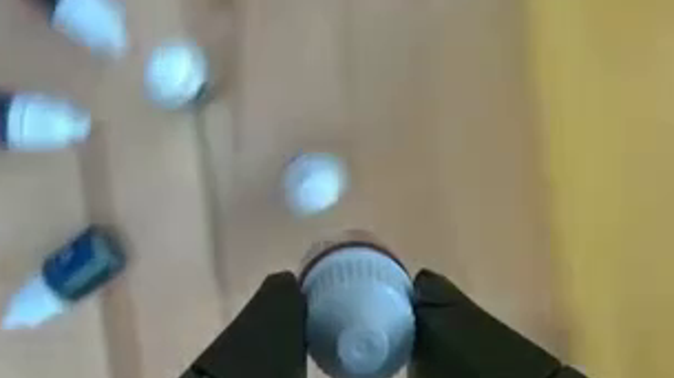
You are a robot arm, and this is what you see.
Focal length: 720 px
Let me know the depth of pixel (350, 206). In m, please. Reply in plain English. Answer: From the lens, pixel (350, 206) is about 0.253 m away.
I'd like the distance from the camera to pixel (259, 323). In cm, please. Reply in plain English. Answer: The distance from the camera to pixel (259, 323) is 8.7 cm.
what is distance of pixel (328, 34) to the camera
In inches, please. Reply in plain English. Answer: The camera sees pixel (328, 34) at a depth of 9.8 in.
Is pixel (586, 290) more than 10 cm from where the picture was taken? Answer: yes
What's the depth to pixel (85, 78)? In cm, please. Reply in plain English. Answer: Pixel (85, 78) appears at a camera distance of 25.0 cm.
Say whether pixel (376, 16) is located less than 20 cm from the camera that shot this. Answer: no
